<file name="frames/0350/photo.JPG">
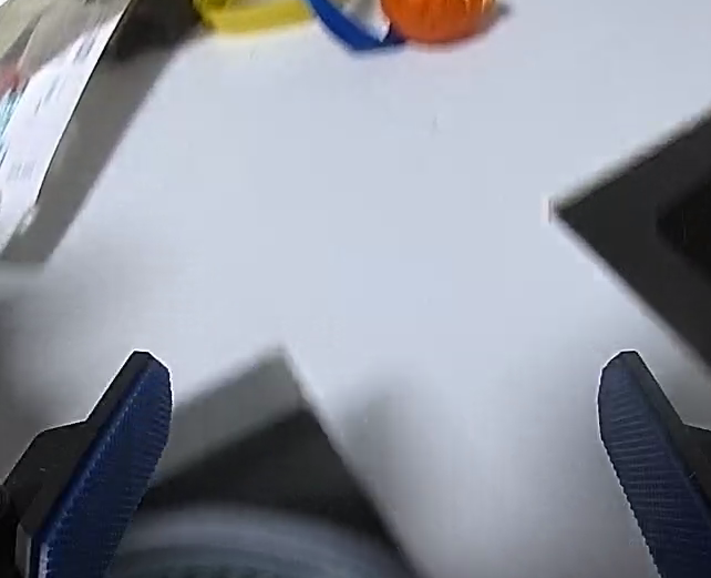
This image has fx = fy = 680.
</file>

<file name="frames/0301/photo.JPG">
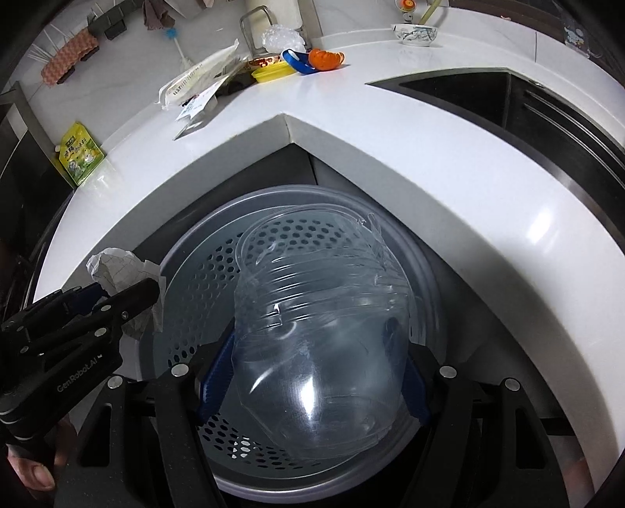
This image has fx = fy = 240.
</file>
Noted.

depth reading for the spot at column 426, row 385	69 millimetres.
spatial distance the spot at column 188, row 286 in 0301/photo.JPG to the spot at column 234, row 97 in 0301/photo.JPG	273 millimetres.
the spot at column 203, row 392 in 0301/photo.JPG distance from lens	66 millimetres.
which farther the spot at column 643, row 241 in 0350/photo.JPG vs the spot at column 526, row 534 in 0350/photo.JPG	The spot at column 643, row 241 in 0350/photo.JPG.
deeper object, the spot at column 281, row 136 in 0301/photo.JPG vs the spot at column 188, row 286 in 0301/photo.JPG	The spot at column 188, row 286 in 0301/photo.JPG.
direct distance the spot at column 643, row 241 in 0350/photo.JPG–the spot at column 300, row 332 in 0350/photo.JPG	110 millimetres.
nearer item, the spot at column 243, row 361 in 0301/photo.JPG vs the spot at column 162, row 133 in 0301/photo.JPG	The spot at column 243, row 361 in 0301/photo.JPG.
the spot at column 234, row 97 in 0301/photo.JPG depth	274 millimetres.
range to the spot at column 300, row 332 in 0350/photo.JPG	205 millimetres.
